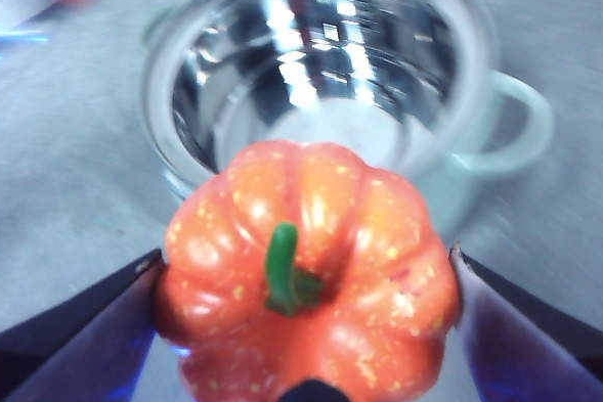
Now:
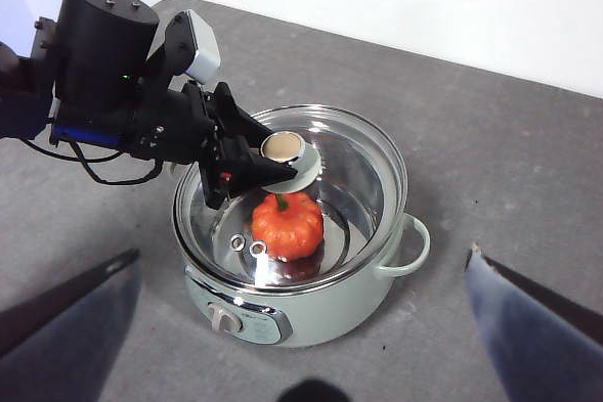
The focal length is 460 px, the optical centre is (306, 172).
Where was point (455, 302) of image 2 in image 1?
[569, 212]
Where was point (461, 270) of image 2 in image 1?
[576, 166]
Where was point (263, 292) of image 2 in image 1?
hidden
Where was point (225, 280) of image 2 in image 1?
hidden
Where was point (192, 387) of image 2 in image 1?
hidden
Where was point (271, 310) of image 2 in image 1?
hidden
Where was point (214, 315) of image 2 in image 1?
hidden
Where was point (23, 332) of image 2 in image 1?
on the gripper
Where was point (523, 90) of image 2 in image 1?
out of view
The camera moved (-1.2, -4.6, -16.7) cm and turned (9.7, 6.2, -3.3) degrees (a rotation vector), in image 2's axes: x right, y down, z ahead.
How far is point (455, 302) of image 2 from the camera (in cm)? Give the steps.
Match in image 1: (569, 212)
Lens distortion: small
Corrected for the turn = (569, 212) rotated by (-9.7, -6.2, 3.3) degrees = (509, 302)
Disparity in x = 509 − 455 = 54 px
Pixels from centre = 509 − 306 = 203 px
Depth = (focal length × move right − pixels from centre × move ahead) ÷ disparity = (460 × (-1.2) − 203 × (-16.7)) ÷ 54 = (-552 − (-3390.1)) ÷ 54 = 2838.1 ÷ 54 = 52.6 cm
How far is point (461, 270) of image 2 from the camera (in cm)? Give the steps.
Match in image 1: (576, 166)
Lens distortion: small
Corrected for the turn = (576, 166) rotated by (-9.7, -6.2, 3.3) degrees = (514, 256)
Disparity in x = 514 − 461 = 53 px
Pixels from centre = 514 − 306 = 208 px
Depth = (focal length × move right − pixels from centre × move ahead) ÷ disparity = (460 × (-1.2) − 208 × (-16.7)) ÷ 53 = (-552 − (-3473.6)) ÷ 53 = 2921.6 ÷ 53 = 55.1 cm
